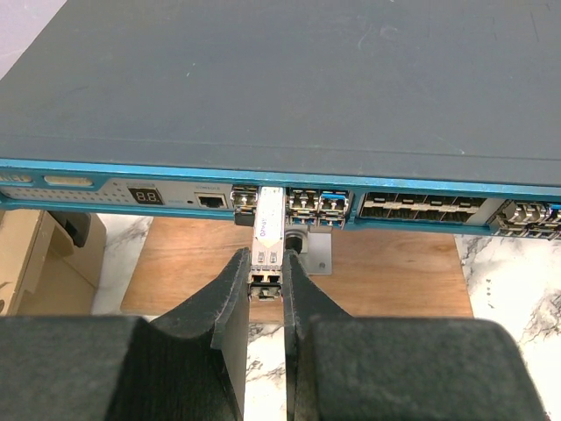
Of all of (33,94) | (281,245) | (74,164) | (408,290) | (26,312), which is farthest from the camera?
(408,290)

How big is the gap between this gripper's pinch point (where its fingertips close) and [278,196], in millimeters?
29

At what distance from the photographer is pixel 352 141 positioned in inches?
6.80

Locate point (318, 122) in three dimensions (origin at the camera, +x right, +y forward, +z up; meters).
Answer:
(0.018, 0.181, 0.049)

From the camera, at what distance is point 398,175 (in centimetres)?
16.1

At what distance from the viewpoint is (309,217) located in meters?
0.178

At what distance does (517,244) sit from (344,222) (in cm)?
42.2

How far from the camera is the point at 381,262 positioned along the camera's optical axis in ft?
1.503

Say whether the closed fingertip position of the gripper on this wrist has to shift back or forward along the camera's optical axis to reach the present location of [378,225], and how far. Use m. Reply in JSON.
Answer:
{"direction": "forward", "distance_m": 0.041}

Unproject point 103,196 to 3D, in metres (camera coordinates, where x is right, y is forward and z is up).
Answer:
(-0.101, 0.192, 0.011)

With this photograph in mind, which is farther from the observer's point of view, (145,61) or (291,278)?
(145,61)

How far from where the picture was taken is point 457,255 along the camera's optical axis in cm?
45.8

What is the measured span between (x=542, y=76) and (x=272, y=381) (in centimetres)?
37.0

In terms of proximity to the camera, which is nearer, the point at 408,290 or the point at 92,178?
the point at 92,178

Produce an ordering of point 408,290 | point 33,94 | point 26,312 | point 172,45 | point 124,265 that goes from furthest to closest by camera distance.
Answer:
point 124,265 > point 408,290 > point 26,312 > point 172,45 > point 33,94

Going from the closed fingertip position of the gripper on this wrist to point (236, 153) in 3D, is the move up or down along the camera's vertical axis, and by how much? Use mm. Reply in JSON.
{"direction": "up", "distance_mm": 49}

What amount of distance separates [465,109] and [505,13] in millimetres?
112

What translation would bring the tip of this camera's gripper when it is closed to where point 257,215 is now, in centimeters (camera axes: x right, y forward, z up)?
(-0.5, 0.5, 1.9)

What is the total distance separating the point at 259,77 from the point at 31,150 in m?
0.127

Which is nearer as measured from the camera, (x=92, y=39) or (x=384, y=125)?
(x=384, y=125)

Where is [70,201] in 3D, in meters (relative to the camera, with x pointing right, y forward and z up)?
(-0.125, 0.200, 0.008)

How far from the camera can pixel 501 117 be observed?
0.180 m

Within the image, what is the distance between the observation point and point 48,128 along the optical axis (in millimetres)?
182

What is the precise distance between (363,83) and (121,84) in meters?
0.142

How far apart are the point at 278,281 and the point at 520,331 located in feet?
1.345

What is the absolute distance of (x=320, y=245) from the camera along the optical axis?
1.562 ft

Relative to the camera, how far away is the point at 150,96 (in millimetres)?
195
